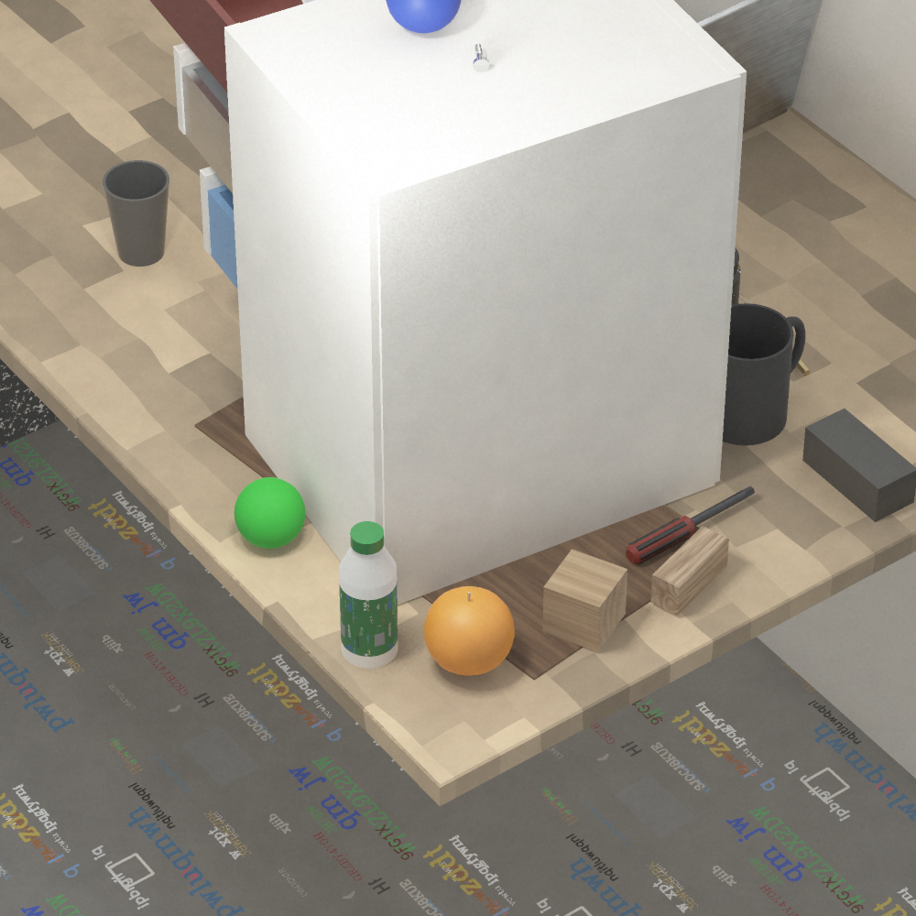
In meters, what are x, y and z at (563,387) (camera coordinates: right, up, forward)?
(0.096, 0.063, 3.254)

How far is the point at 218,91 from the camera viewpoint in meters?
3.423

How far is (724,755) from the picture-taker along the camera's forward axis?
4.280 m

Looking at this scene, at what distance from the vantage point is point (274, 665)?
4.392 meters

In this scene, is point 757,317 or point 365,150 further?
point 757,317

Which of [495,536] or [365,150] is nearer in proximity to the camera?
[365,150]

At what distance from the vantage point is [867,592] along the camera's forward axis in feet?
13.693

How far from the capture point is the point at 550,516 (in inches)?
131.98

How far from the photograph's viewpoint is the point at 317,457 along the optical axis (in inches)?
131.06

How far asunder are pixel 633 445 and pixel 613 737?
39.86 inches

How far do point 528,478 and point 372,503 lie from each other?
160 millimetres

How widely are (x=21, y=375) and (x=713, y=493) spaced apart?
0.707 meters

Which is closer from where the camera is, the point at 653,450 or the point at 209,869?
the point at 653,450

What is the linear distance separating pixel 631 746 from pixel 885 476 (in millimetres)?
974

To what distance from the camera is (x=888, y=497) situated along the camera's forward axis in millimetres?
3399

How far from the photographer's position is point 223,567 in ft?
11.036

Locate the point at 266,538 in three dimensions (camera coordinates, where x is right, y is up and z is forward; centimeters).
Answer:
(-17.8, -7.4, 334.5)
